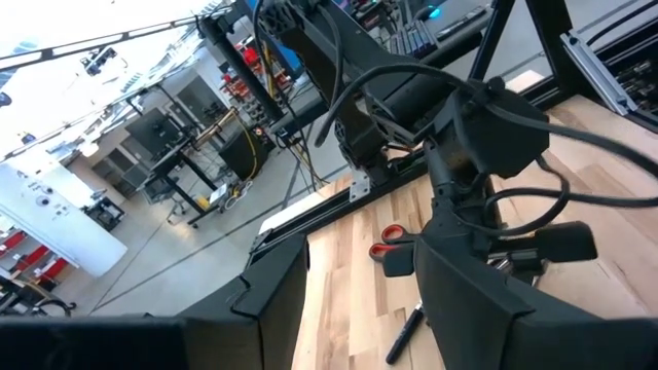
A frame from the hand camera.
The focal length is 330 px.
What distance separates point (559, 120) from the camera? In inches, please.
It's about 20.8 in away.

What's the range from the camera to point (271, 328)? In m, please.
Approximately 0.065 m.

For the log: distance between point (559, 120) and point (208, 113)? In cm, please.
Around 515.8 cm, point to point.

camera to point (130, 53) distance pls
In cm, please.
Roughly 435.0 cm.

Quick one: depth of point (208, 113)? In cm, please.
Estimated at 505.3 cm.

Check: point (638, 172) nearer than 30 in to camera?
yes

